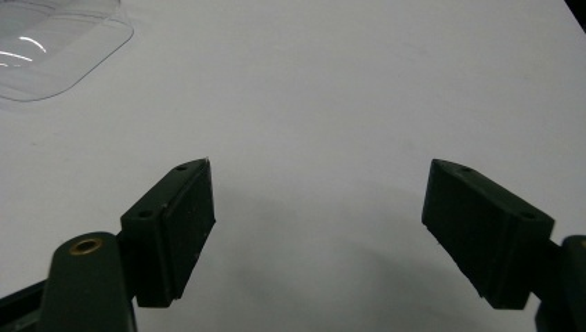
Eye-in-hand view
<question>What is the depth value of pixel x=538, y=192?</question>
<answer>0.147 meters</answer>
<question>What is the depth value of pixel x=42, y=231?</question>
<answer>0.126 meters</answer>
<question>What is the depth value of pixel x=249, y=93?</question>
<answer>0.182 meters</answer>
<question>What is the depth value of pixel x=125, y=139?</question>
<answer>0.157 meters</answer>
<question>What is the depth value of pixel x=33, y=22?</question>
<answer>0.209 meters</answer>
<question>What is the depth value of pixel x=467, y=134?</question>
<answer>0.169 meters</answer>
